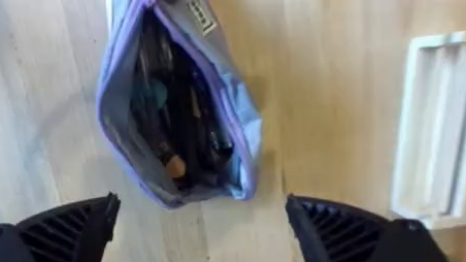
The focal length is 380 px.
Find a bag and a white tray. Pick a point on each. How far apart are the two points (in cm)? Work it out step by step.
Bag: at (232, 113), depth ≈ 28.2 cm
White tray: at (442, 123), depth ≈ 39.0 cm
Difference across the image ≈ 22.7 cm
Depth difference = 39.0 − 28.2 = 10.8 cm
Straight-line distance = √(difference across the image² + depth difference²) = √(22.7² + 10.8²) = 25.1 cm
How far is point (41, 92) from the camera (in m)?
0.343
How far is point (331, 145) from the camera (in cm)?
40.0
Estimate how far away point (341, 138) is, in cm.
39.9
